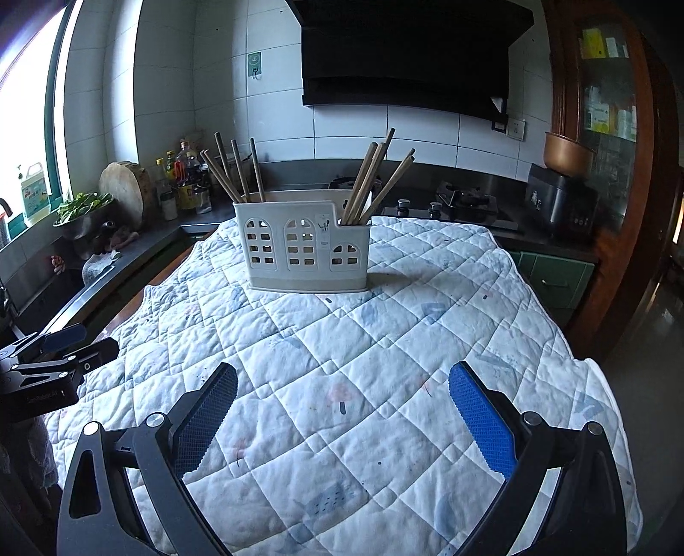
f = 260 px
camera depth of the spot at (455, 263): 47.6 cm
the spot at (479, 320) to the spot at (260, 390) depth separation: 8.4 cm
the spot at (318, 251) z-depth: 36.6 cm
the spot at (219, 255) z-depth: 52.7 cm
the spot at (174, 195) camera distance: 82.8 cm
the spot at (408, 84) camera distance: 80.7 cm
straight-line distance the spot at (455, 263) to the spot at (174, 195): 99.2 cm
